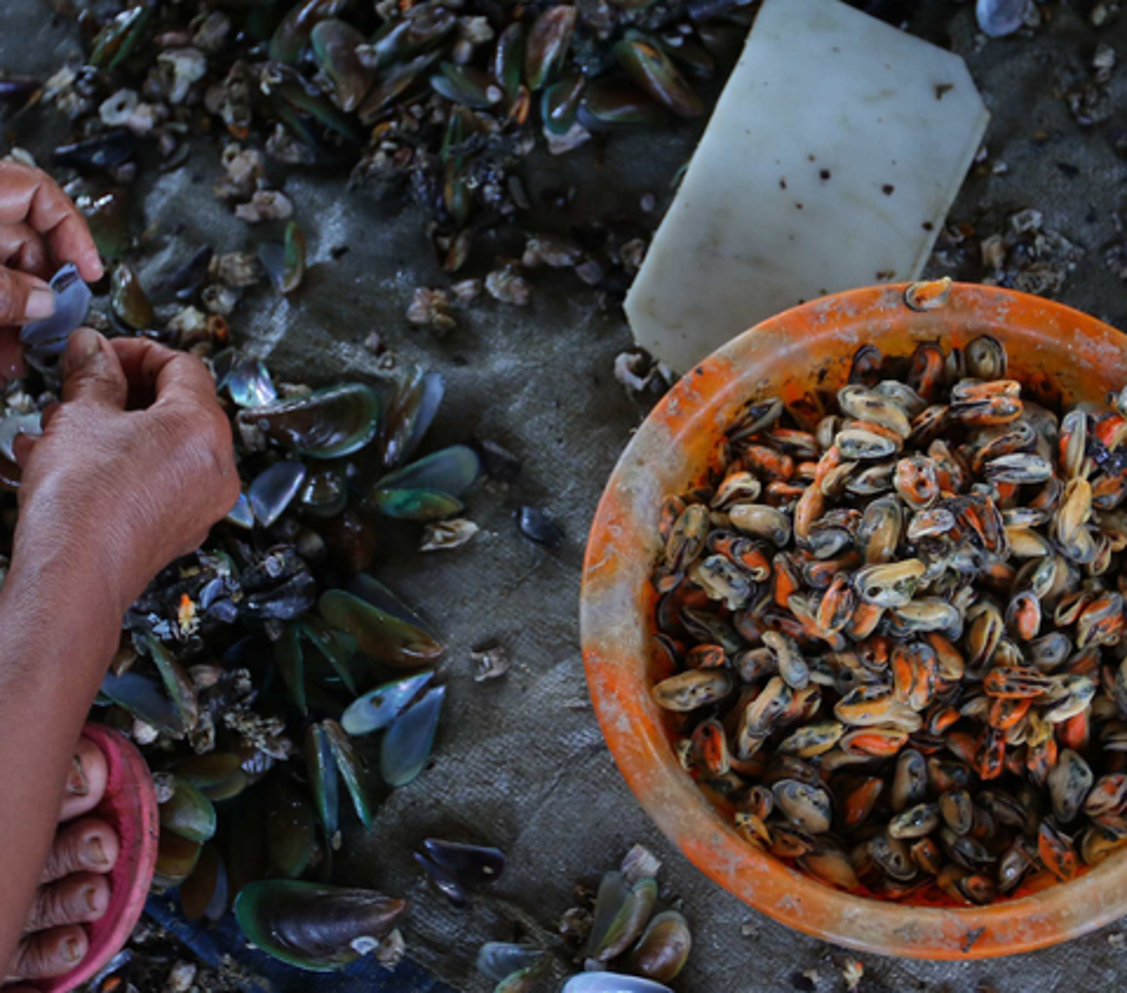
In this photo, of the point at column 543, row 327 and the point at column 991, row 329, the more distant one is the point at column 543, row 327.
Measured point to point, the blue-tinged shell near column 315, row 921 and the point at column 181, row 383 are 27.1 centimetres apart.
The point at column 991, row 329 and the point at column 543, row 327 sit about 26.4 centimetres from each other.
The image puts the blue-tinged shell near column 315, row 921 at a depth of 79.2 centimetres.
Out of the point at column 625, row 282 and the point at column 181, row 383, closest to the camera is the point at column 181, row 383.
